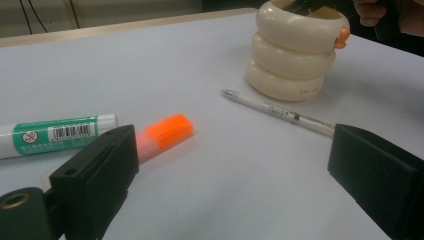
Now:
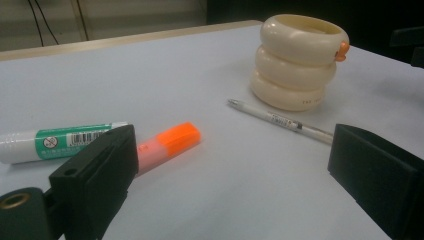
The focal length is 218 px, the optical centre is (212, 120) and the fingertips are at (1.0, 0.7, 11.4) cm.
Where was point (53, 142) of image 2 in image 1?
[33, 137]
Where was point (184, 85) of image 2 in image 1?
[176, 75]
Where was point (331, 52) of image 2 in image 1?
[331, 39]
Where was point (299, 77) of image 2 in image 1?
[297, 65]
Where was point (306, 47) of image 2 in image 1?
[304, 33]
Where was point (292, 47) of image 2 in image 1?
[289, 33]
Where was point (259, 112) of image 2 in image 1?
[255, 103]
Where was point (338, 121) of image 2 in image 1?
[337, 114]
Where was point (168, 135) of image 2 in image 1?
[159, 128]
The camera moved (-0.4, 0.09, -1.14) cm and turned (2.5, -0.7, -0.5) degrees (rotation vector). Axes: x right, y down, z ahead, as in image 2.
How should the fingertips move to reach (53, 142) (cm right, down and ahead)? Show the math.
Match in image 1: (33, 137)
Lens distortion: small
Corrected for the turn = (33, 137) rotated by (-2.5, 0.7, 0.5) degrees = (36, 145)
Shift in x = 36 − 53 = -17 px
Pixels from centre = 36 − 212 = -176 px
Depth = (focal length × move right − pixels from centre × move ahead) / shift = (218 × (-0.4) − (-176) × (-1.14)) / (-17) = (-87.2 − 200.64) / (-17) = -287.84 / (-17) = 16.9 cm
Right of the camera ≈ -12.5 cm
Down from the camera ≈ 1.8 cm
From the fingertips = (right, down, depth) − fingertips = (-12.5, 1.8, 16.9) − (1.0, 0.7, 11.4) = (-13.5, 1.1, 5.5) cm
If I closed now, would that point be between the fingertips? no
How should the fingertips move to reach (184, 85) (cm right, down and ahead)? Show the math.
Match in image 1: (176, 75)
Lens distortion: small
Corrected for the turn = (176, 75) rotated by (-2.5, 0.7, 0.5) degrees = (179, 85)
Shift in x = 179 − 184 = -5 px, too small to triangulate
Depth by eye ≈ 30.8 cm
Right of the camera = (x − centre x) × depth / focal length = (184 − 212) × 30.8 / 218 = -4.0 cm
Down from the camera = (y − centre y) × depth / focal length = (85 − 120) × 30.8 / 218 = -4.9 cm
From the fingertips = (right, down, depth) − fingertips = (-4.0, -4.9, 30.8) − (1.0, 0.7, 11.4) = (-5.0, -5.6, 19.4) cm
If I closed now, would that point be between the fingertips? no
